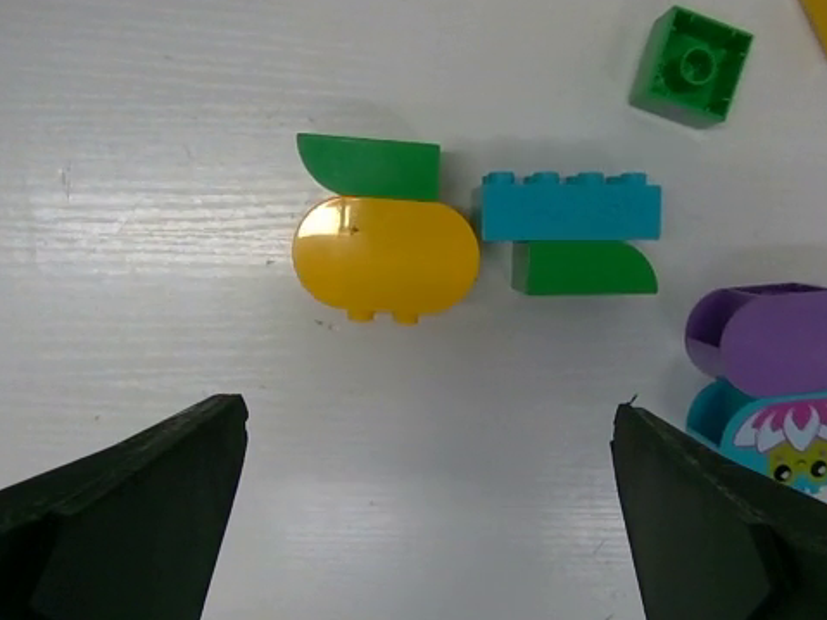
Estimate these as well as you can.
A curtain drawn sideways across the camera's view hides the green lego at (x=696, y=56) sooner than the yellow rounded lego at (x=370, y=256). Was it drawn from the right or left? Right
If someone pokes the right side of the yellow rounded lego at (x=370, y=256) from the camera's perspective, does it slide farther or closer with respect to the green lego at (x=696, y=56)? Farther
